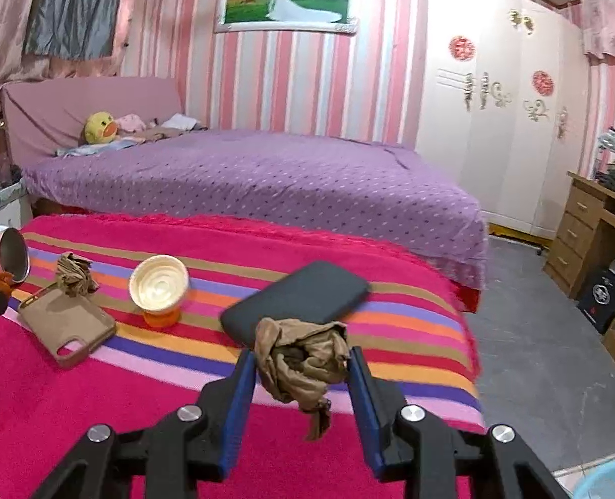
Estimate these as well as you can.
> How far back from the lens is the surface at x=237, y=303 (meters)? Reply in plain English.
It's 0.3 m away.
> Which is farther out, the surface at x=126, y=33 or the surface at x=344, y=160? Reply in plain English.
I think the surface at x=126, y=33.
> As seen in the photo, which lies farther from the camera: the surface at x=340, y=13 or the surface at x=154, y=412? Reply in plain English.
the surface at x=340, y=13
